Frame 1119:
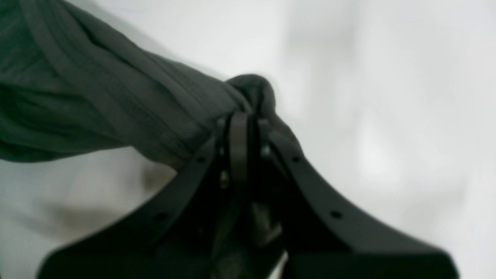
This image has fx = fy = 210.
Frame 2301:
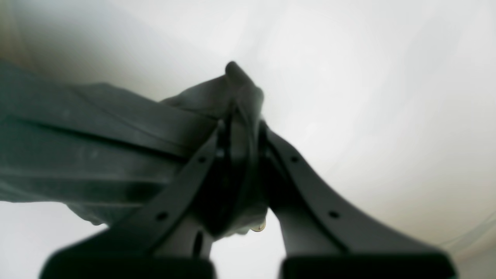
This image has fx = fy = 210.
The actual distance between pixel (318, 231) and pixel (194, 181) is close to 4.2 cm.
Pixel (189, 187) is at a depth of 6.9 cm.
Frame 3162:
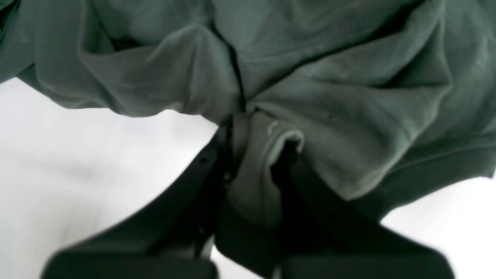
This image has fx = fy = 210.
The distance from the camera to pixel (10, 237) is 18.9 cm.
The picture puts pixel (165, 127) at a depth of 17.2 cm.
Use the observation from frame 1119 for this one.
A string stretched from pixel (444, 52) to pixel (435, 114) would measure 4.5 cm.
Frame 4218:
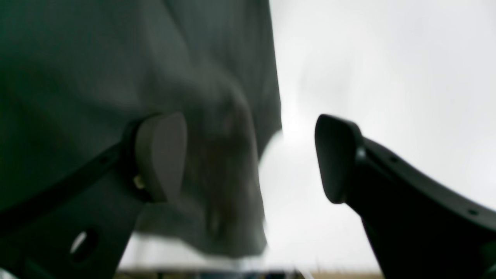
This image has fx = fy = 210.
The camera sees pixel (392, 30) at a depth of 22.5 cm.
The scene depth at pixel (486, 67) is 23.2 cm.
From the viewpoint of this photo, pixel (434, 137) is 24.4 cm away.
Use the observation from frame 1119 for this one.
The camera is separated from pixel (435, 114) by 15.2 cm.
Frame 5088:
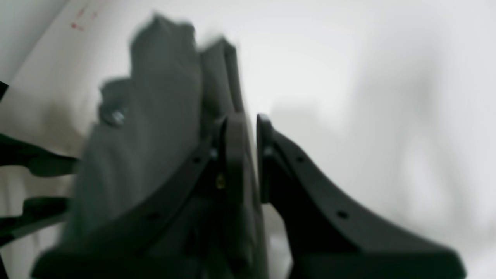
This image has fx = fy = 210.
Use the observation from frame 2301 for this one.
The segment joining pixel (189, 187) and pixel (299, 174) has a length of 3.8 cm.
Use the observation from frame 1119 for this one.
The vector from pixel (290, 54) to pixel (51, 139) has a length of 16.6 cm.
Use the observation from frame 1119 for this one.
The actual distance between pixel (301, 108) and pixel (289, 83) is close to 2.1 cm.
